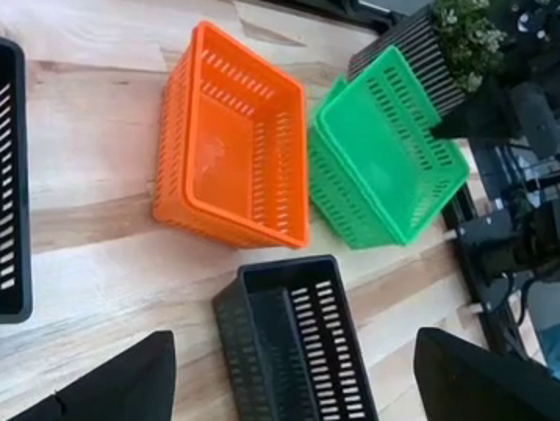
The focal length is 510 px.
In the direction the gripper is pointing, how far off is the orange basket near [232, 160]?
It's 35.8 cm.

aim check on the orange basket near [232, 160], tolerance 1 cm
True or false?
false

